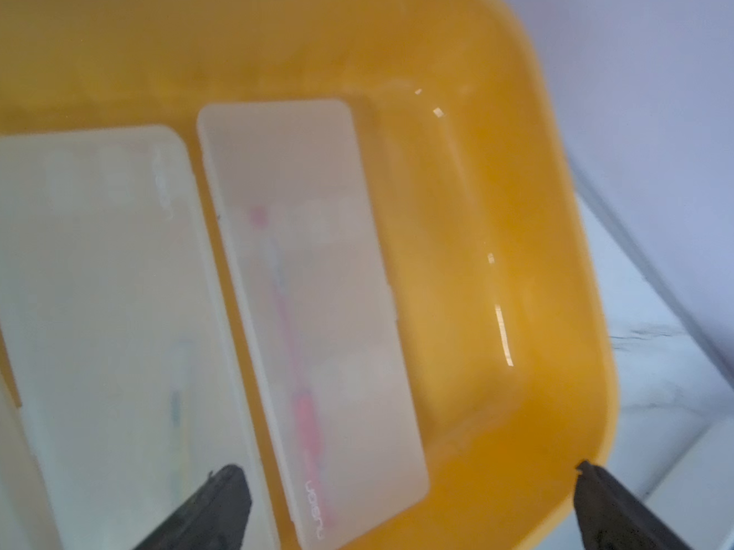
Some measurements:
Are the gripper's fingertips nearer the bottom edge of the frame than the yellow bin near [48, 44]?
Yes.
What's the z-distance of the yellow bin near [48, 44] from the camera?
I'd estimate 12.0cm.
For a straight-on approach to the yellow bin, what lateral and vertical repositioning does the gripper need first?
Jog 11.9cm to the left and 9.6cm up.
